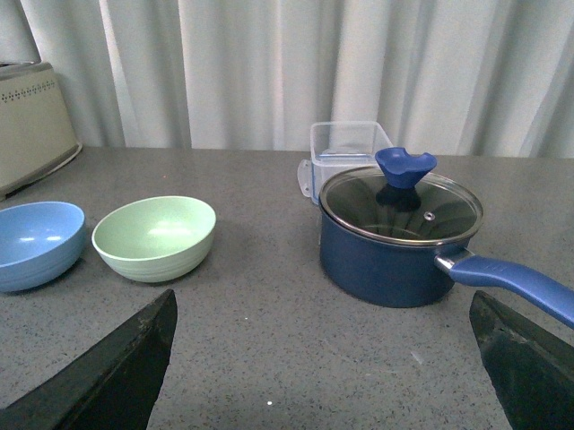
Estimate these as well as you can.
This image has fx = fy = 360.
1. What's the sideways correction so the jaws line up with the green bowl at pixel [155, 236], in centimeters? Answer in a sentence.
Taken left-right from the claw, the green bowl at pixel [155, 236] is located 17.9 cm left.
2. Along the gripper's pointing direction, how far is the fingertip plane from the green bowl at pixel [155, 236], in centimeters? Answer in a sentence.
Counting only the direction the gripper points, the green bowl at pixel [155, 236] is ahead of the jaw tips by 31.0 cm.
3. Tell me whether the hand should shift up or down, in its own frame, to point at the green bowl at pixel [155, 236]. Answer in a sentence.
In the gripper's frame, the vertical direction toward the green bowl at pixel [155, 236] is down.
